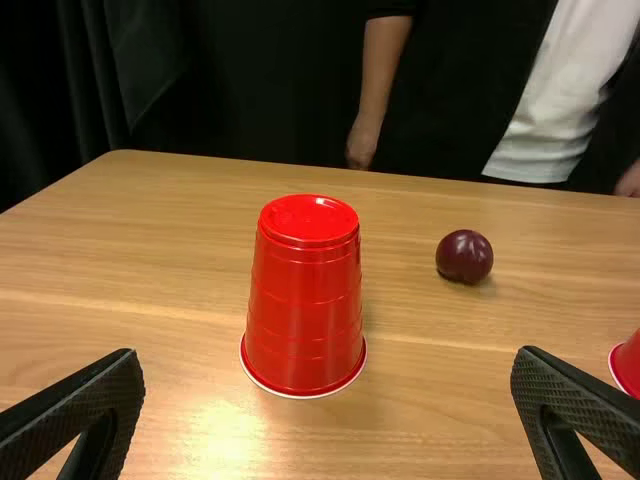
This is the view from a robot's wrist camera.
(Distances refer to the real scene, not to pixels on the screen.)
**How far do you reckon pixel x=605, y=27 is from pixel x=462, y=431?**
My estimate is 585 mm.

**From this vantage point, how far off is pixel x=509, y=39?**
546 mm from the camera.

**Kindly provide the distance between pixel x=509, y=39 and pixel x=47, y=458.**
Estimated: 655 mm.

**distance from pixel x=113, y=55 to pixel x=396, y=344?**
I get 571 mm.

